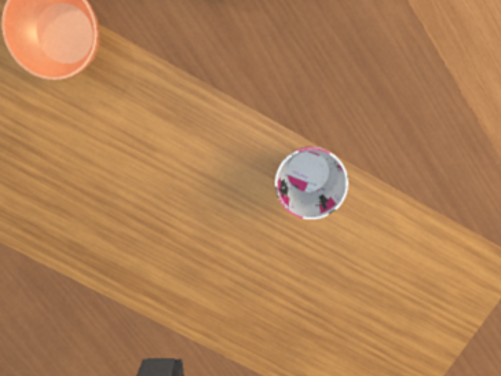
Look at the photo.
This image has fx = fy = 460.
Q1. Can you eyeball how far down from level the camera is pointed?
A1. 77 deg.

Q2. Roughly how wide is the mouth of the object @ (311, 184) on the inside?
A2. 0.062 meters.

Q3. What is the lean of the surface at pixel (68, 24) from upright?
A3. 90 deg.

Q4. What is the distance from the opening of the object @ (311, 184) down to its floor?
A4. 0.064 meters.

